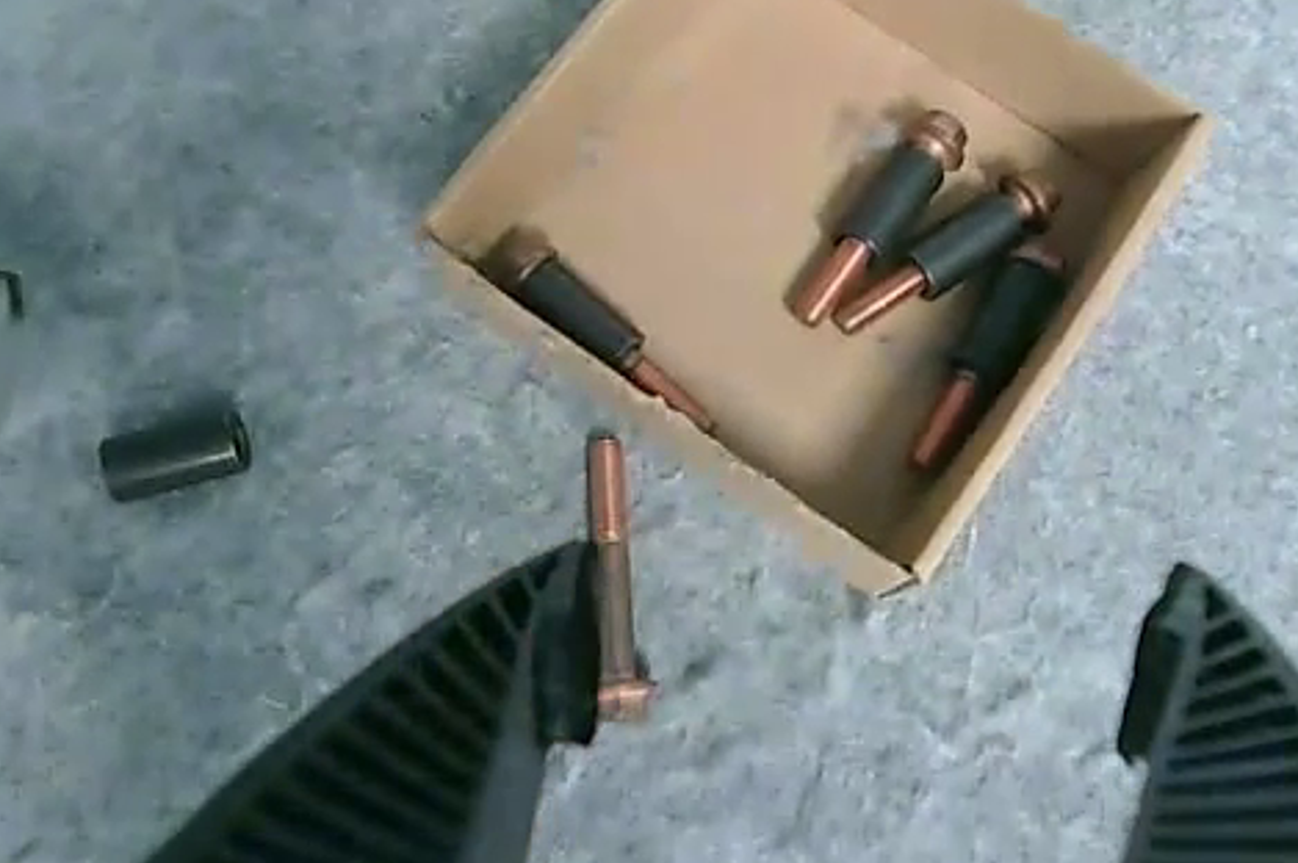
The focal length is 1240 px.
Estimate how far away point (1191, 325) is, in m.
0.39
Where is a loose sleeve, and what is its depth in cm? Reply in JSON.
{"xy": [175, 455], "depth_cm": 33.3}
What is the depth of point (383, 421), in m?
0.35
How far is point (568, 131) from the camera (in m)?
0.36
